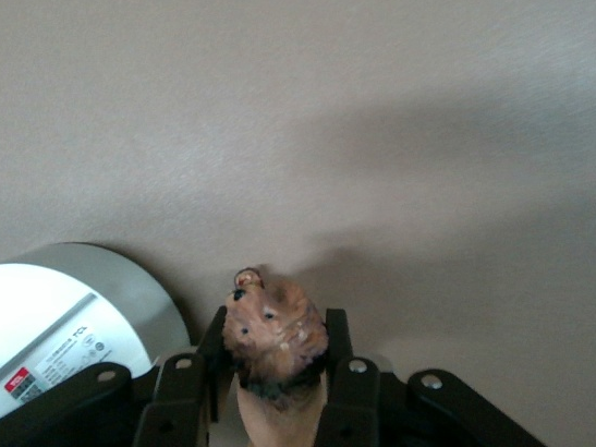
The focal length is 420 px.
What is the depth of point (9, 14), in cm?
19.6
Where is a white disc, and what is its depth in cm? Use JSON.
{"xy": [48, 333], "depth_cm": 17.8}
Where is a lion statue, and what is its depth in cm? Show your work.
Location: (275, 337)
Opposite edges: (231, 356), (324, 356)
Apparent span = 324 - 231 = 93 px
Actual span ≈ 2.8 cm
Distance from the camera = focal length · actual span / apparent span = 420 · 2.8 / 93 = 12.6 cm
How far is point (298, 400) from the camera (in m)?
0.130
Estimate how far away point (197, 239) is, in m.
0.197
